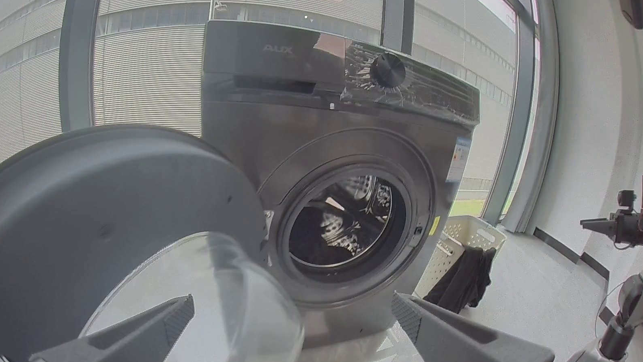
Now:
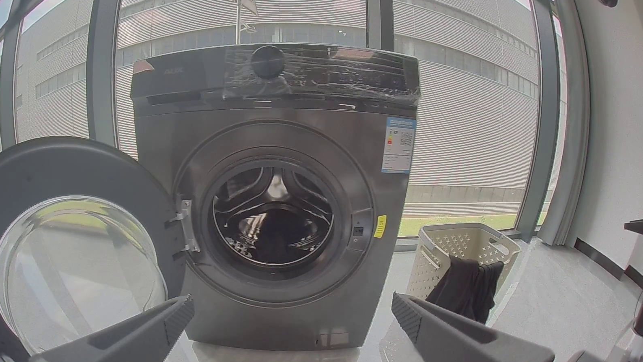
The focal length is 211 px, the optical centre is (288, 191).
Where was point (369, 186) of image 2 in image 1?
[434, 193]
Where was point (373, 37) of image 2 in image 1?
[390, 40]
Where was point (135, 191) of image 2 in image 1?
[245, 211]
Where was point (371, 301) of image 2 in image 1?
[410, 288]
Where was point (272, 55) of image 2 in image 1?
[394, 64]
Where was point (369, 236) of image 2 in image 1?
[424, 234]
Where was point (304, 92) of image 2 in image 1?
[411, 107]
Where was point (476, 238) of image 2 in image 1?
[466, 227]
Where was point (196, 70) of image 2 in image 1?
[311, 57]
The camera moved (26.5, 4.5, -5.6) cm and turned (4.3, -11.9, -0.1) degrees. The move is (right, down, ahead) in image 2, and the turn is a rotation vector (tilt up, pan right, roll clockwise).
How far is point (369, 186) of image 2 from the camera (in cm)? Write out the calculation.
Same point in image 1: (434, 193)
Lens distortion: too large to triangulate
Depth by eye ≈ 41.1 cm
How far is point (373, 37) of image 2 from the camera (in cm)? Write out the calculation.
Same point in image 1: (390, 40)
Lens distortion: too large to triangulate
Depth by eye ≈ 79.1 cm
